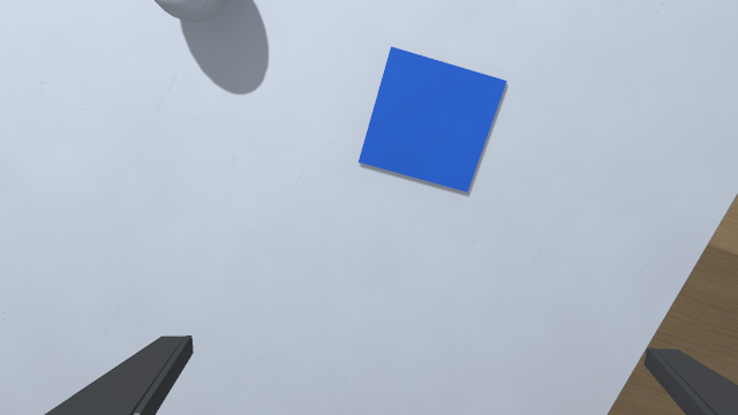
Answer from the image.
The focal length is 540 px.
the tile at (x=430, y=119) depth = 30.7 cm
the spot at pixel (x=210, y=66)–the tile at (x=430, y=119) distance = 12.8 cm
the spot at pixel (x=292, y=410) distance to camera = 37.1 cm
